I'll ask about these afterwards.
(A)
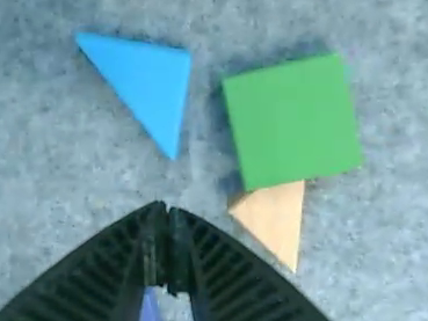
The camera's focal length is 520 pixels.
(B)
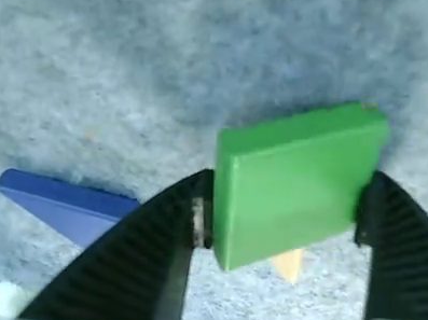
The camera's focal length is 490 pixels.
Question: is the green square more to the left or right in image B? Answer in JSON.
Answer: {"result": "right"}

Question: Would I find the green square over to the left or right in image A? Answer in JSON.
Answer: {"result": "right"}

